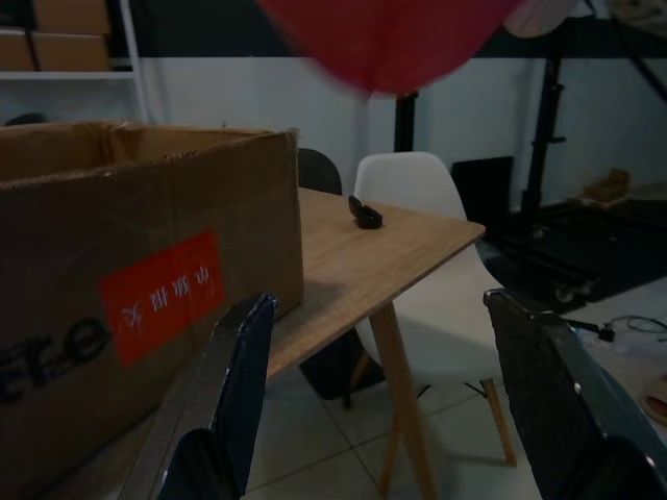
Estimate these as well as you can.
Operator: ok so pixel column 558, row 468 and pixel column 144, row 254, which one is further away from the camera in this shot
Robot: Pixel column 144, row 254 lies farther out.
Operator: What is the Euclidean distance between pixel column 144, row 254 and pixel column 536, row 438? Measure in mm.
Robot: I'd say 270 mm.
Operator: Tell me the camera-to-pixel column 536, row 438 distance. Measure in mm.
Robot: About 83 mm.
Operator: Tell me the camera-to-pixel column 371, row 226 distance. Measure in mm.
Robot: About 699 mm from the camera.
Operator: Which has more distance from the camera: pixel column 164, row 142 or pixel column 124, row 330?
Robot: Pixel column 164, row 142 is further away.
